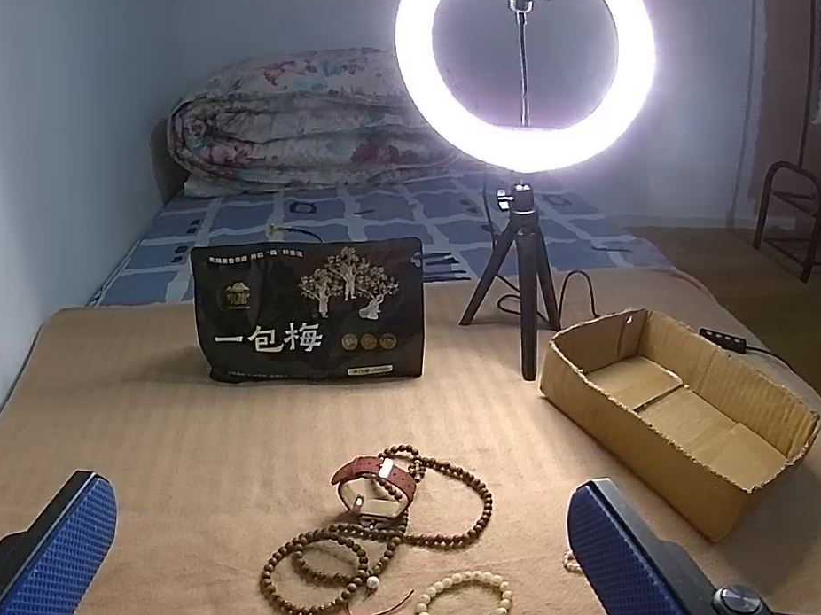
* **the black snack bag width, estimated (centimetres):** 14.0
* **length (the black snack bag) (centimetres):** 23.1
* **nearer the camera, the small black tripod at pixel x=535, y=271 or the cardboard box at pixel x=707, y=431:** cardboard box
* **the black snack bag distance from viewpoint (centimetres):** 55.1
